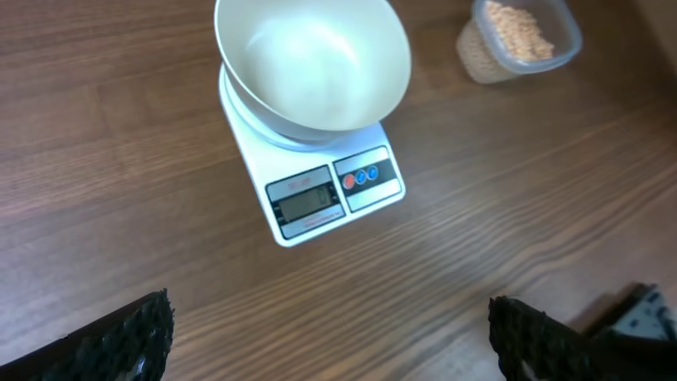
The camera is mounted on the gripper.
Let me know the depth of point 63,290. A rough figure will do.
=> Approximately 26 centimeters
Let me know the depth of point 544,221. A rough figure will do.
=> Approximately 45 centimeters
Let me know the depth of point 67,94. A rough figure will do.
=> Approximately 30 centimeters
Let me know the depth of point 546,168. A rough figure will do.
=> Approximately 48 centimeters
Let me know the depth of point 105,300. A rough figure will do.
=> Approximately 27 centimeters
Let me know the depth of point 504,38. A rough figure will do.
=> Approximately 44 centimeters
